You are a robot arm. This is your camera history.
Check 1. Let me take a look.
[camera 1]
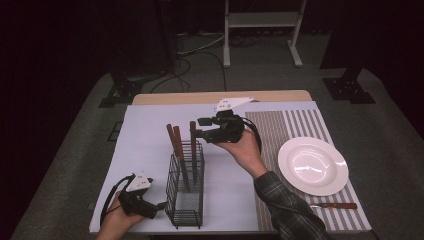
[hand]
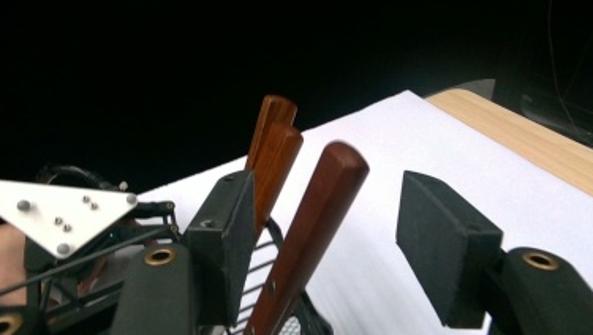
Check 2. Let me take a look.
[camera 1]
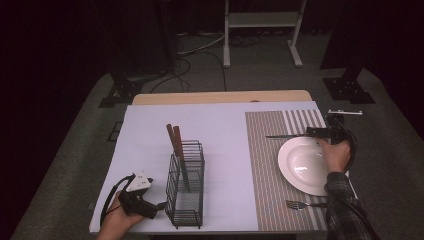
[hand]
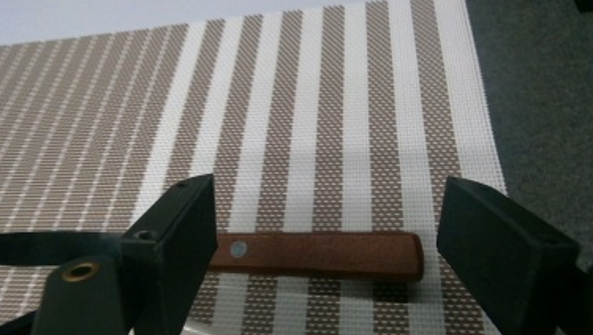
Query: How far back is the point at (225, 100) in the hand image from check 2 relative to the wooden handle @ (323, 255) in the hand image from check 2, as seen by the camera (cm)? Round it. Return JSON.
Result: {"value_cm": 6}
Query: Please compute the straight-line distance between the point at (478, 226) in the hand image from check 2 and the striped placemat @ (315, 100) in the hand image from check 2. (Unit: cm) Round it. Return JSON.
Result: {"value_cm": 10}
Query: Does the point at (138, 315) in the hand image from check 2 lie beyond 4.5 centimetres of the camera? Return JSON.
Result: {"value": true}
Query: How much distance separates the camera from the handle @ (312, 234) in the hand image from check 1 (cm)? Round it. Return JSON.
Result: {"value_cm": 11}
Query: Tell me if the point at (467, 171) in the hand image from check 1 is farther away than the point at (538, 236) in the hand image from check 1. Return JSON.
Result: {"value": true}
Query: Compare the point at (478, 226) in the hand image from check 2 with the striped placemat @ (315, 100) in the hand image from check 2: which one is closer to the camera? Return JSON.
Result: {"value": "point at (478, 226) in the hand image from check 2"}
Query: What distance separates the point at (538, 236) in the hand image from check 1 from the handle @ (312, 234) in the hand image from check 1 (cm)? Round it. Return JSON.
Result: {"value_cm": 28}
